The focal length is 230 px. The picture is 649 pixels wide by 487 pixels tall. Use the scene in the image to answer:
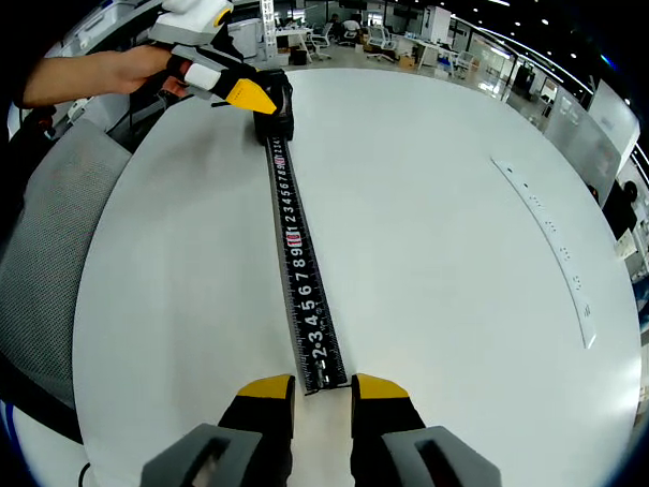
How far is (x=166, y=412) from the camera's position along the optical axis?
95 mm

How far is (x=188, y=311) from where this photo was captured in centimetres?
13.6

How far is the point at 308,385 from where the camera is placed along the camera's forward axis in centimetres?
10.4

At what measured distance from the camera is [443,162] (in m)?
0.23

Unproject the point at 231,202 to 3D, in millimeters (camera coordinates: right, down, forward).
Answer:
(-83, -38, 188)

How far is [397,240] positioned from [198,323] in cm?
15.4

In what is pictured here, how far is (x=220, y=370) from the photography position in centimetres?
11.6

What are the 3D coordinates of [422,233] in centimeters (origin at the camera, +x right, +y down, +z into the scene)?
(7.6, -0.9, 16.7)

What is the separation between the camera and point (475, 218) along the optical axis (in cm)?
17.6

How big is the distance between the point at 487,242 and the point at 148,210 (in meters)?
0.34

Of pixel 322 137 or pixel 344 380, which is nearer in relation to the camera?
pixel 344 380

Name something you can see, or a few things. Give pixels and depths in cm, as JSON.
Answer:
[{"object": "blade", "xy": [301, 272], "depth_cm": 14.5}]

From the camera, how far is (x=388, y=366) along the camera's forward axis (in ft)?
0.39

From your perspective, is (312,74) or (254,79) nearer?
(254,79)

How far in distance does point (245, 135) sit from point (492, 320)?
33.4 cm

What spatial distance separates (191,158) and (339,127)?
0.19m

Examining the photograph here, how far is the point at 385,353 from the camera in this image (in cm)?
12.2

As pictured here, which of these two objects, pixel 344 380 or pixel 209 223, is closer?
pixel 344 380
